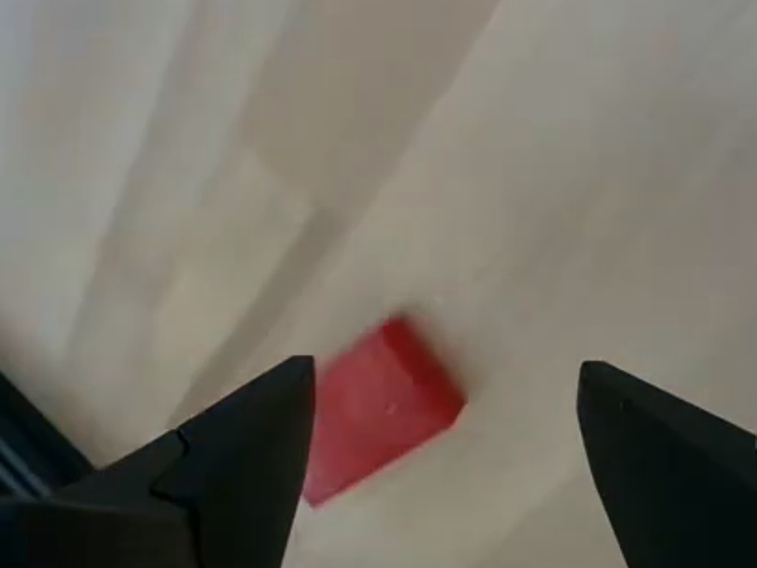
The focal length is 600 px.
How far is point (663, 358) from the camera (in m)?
0.151
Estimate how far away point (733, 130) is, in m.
0.133
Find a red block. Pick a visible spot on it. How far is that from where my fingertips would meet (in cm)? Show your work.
Where the fingertips would meet: pixel (444, 384), depth ≈ 11.0 cm
Red block: pixel (389, 396), depth ≈ 16.8 cm
Forward = object depth - fingertip depth = 16.8 - 11.0 = 5.8 cm
Right of the fingertips ≈ -1.0 cm
Down from the fingertips ≈ 1.4 cm
Straight-line distance = √(forward² + right² + down²) = √(5.8² + (-1.0)² + 1.4²) = 6.0 cm
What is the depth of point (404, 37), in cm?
15.7
